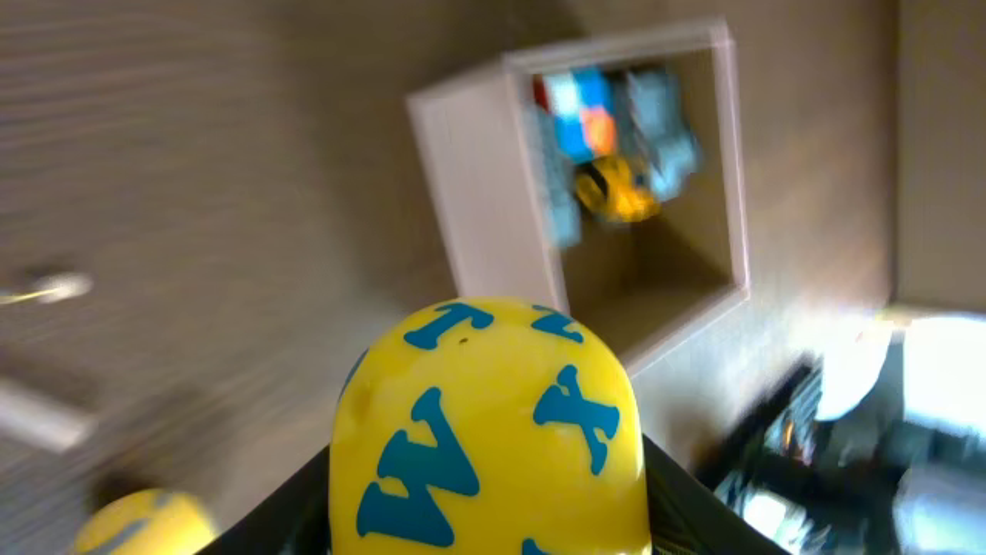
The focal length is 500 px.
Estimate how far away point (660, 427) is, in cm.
51.3
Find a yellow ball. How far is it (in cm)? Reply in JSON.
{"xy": [487, 455], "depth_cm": 6.8}
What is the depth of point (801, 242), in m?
0.647
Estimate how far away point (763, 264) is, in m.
0.595
